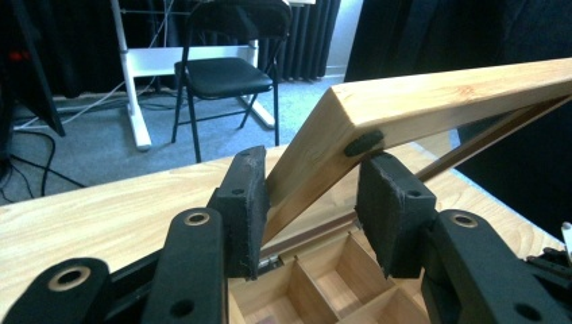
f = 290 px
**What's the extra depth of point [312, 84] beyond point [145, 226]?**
About 2099 millimetres.

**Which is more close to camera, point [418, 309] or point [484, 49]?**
Point [418, 309].

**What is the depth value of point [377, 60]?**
About 1363 millimetres.

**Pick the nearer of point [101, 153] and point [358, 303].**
Point [358, 303].

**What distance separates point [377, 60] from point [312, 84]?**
About 1146 millimetres.

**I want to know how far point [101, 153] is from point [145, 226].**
About 1297 millimetres.

